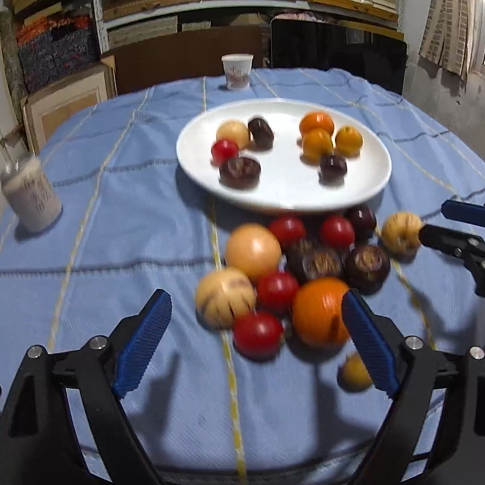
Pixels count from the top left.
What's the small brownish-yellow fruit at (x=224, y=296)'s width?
My estimate is 4.0 cm.
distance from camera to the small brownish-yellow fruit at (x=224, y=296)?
Roughly 15.0 cm.
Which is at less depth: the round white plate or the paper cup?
It's the round white plate.
